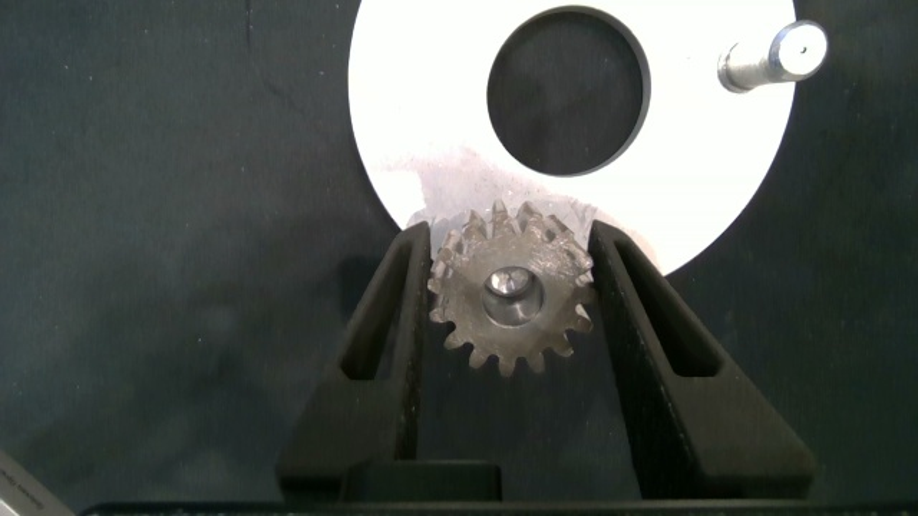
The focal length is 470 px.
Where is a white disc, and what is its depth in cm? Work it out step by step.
Location: (670, 191)
Opposite edges: (356, 136), (781, 136)
Apparent size = 781 - 356 = 425 px
Actual size ≈ 13.4 cm
Depth = focal length × actual size / apparent size = 470 × 13.4 / 425 = 14.8 cm
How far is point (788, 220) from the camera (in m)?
0.158
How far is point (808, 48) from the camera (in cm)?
11.6
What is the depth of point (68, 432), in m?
0.195
